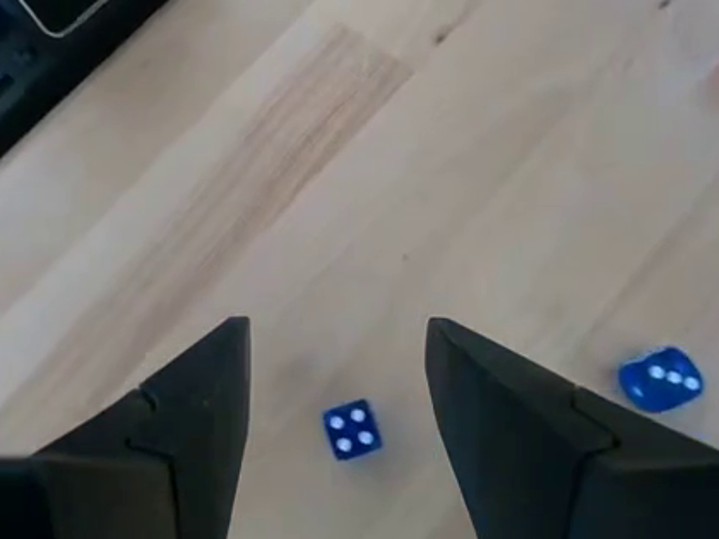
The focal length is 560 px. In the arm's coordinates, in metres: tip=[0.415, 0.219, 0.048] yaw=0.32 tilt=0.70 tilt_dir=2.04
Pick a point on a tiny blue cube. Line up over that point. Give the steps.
Tiny blue cube: at (348, 430)
Going straight down, the gripper lands at: (354, 372)
Gap right in the picture ~ -0.001 m
Gap up in the picture ~ -0.016 m
Picture right, in the arm's axes = (cos(yaw), sin(yaw)) = (cos(0.32), sin(0.32)) = (0.949, 0.315)
Picture up, in the arm's axes = (-sin(yaw), cos(yaw)) = (-0.315, 0.949)
Move = gap right * picture right + gap up * picture up = -0.001 * (0.949, 0.315) + (-0.016) * (-0.315, 0.949) = (0.004, -0.015) m
New position = tip + move = (0.415, 0.219) + (0.004, -0.015) = (0.419, 0.204) m
Distance to move = sqrt(0.004**2 + (-0.015)**2) = 0.016 m
Lined up already (within 0.02 m)? 0.016 < 0.02, so yes
